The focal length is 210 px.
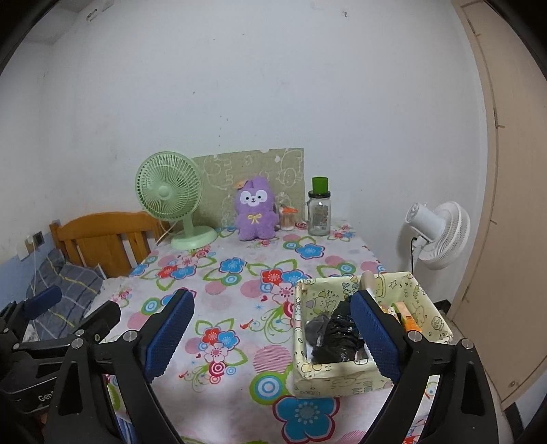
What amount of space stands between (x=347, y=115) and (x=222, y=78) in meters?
0.48

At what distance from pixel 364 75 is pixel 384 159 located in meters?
0.35

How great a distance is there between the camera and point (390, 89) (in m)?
0.59

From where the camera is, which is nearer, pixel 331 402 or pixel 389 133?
pixel 331 402

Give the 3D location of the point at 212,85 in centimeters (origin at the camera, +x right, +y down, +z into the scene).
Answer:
(-21.6, -53.9, 60.7)

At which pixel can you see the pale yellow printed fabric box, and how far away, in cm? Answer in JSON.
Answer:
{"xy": [359, 372], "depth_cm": 16.0}

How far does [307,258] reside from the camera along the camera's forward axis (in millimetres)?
551

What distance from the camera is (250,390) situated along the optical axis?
0.759 feet

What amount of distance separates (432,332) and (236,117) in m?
0.79

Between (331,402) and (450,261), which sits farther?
(450,261)

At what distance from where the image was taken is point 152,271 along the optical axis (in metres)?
0.53

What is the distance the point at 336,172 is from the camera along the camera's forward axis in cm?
73.4

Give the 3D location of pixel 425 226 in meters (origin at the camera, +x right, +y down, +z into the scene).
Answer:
(0.568, -0.026, 0.627)

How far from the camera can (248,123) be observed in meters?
0.67

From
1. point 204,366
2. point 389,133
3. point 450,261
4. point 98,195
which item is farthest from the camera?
point 98,195

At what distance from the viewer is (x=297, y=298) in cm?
27.0

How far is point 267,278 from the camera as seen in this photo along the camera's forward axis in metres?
0.48

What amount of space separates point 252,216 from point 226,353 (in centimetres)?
44.8

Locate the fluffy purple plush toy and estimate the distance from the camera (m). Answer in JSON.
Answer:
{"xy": [255, 213], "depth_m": 0.669}
